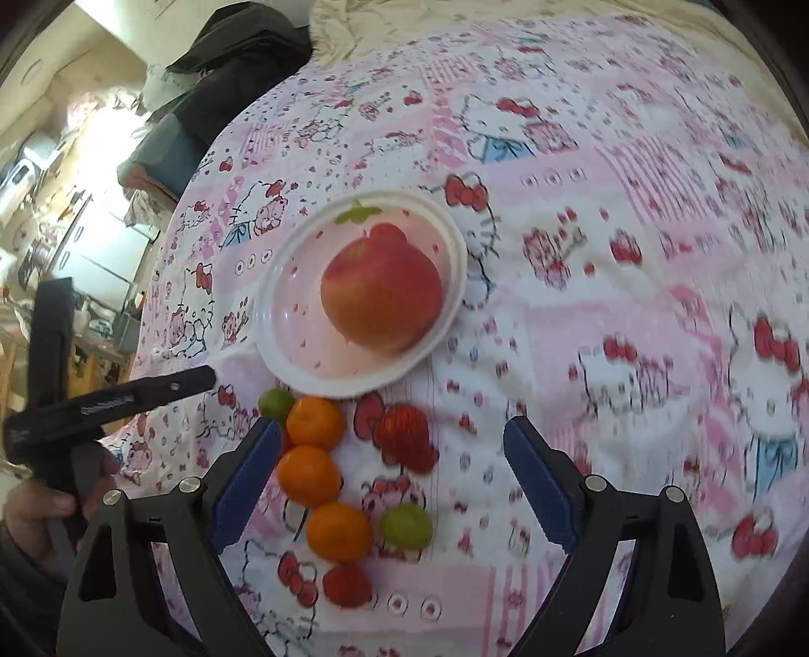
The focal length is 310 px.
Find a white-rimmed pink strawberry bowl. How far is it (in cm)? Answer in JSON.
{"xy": [283, 323], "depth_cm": 28.5}
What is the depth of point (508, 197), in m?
0.226
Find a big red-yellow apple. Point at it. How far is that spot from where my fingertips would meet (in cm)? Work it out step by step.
Where the fingertips would meet: at (394, 422), depth ≈ 12.9 cm
Big red-yellow apple: at (382, 288), depth ≈ 18.9 cm
Ahead = object depth - fingertip depth = 18.9 - 12.9 = 6.0 cm
Right of the fingertips ≈ -0.7 cm
Down from the fingertips ≈ -6.6 cm
Distance = √(ahead² + right² + down²) = √(6.0² + (-0.7)² + (-6.6)²) = 8.9 cm
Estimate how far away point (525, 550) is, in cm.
13.6
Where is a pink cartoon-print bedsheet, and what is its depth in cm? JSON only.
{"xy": [631, 282], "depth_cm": 16.8}
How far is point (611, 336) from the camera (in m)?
0.163
